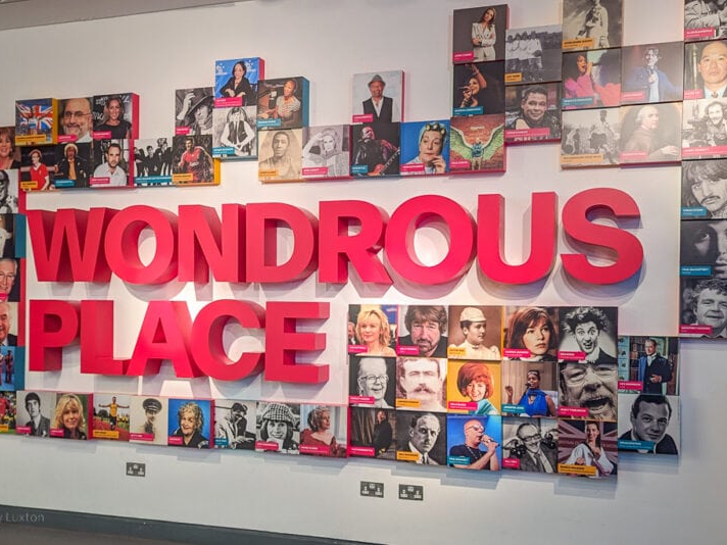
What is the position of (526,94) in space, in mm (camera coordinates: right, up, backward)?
(873, 956, -4194)

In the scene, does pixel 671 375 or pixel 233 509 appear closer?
pixel 671 375

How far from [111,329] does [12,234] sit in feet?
3.21

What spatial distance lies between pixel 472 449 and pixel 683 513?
108cm

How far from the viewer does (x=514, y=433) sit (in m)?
4.15

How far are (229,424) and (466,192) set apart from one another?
76.7 inches

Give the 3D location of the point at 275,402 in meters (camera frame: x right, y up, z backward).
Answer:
(-0.52, -0.76, -4.55)

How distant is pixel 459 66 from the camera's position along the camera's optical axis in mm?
4304

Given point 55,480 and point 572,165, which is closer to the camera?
point 572,165

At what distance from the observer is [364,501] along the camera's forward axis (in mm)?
4431

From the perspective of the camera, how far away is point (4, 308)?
514cm

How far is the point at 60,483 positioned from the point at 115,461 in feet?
1.47

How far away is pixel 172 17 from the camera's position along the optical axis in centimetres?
488

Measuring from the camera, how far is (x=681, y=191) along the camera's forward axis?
396 cm

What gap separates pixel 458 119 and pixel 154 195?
196 centimetres

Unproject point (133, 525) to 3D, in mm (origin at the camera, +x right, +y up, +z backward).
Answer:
(-1433, -1573, -4816)

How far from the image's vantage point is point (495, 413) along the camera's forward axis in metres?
4.19

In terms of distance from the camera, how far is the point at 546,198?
4094 millimetres

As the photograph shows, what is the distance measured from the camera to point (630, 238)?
396cm

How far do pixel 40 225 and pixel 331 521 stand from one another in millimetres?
2580
